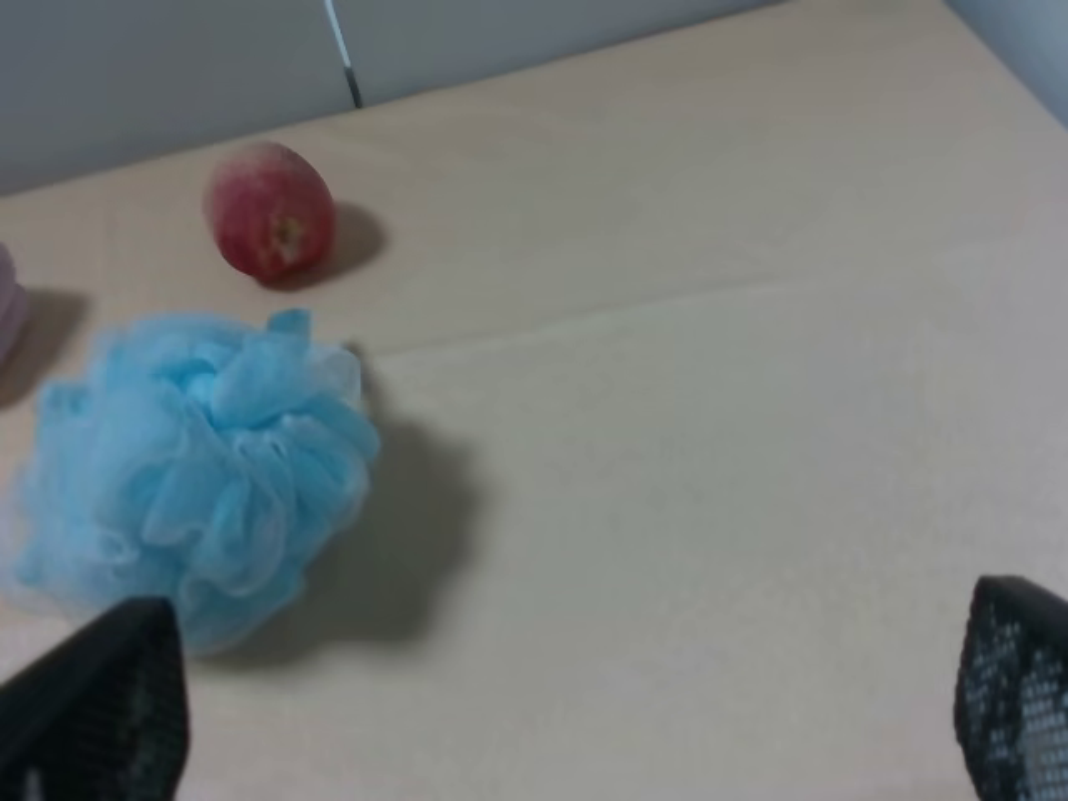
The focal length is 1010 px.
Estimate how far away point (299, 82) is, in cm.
65.7
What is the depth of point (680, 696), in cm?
39.7
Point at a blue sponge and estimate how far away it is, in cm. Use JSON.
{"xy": [194, 471], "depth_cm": 36.2}
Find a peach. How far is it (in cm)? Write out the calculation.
Location: (269, 204)
Edge pixels: (247, 147), (293, 273)
Size in pixels = sqrt((293 - 247)**2 + (273 - 147)**2) = 134 px
Physical size ~ 6.9 cm
Depth = focal length * physical size / size in pixels = 1010 * 6.9 / 134 = 52.0 cm
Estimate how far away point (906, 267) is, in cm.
52.1
